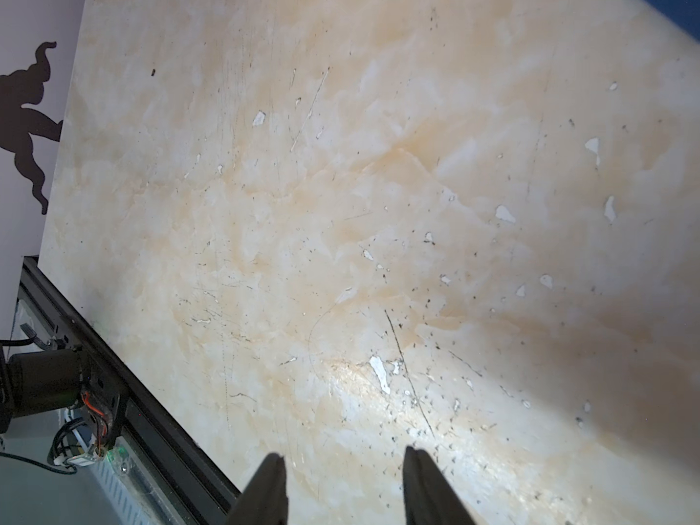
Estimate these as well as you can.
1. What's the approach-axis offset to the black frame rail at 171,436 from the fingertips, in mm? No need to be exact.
148 millimeters
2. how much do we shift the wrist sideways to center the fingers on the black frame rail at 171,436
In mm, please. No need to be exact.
left 162 millimeters
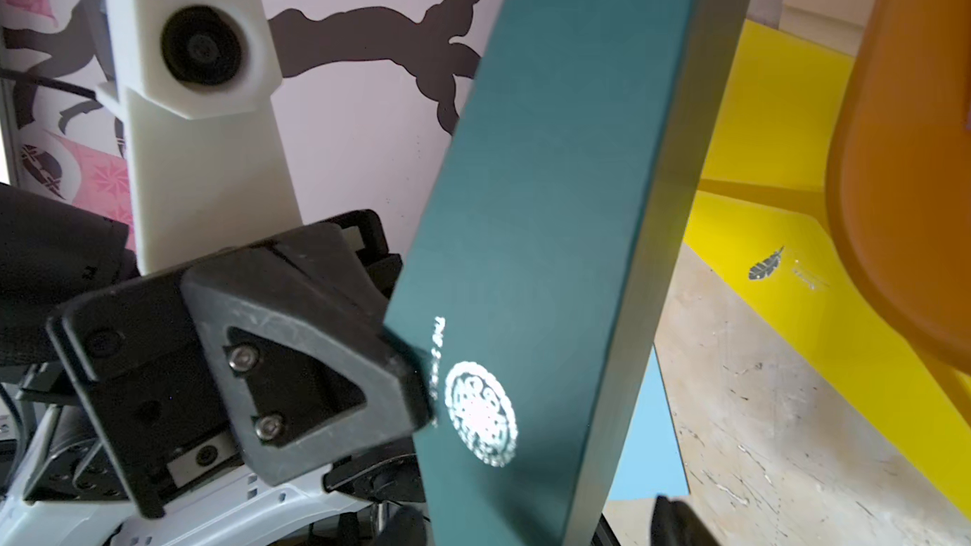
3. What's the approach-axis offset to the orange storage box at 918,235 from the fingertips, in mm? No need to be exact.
71 millimeters
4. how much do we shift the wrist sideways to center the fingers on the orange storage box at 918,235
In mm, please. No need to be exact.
right 115 millimeters
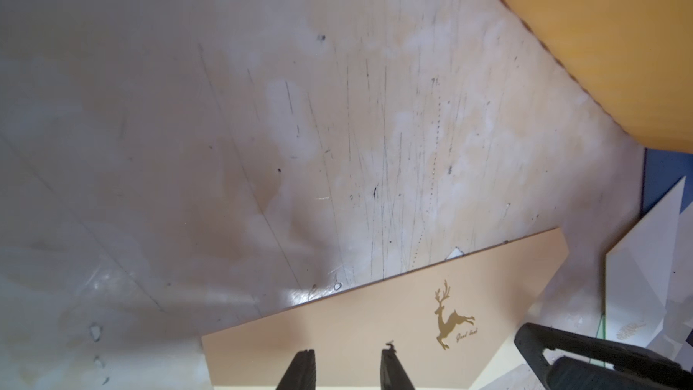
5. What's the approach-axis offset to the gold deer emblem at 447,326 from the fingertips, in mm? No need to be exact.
49 millimeters
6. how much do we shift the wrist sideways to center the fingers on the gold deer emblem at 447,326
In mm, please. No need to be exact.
right 64 millimeters
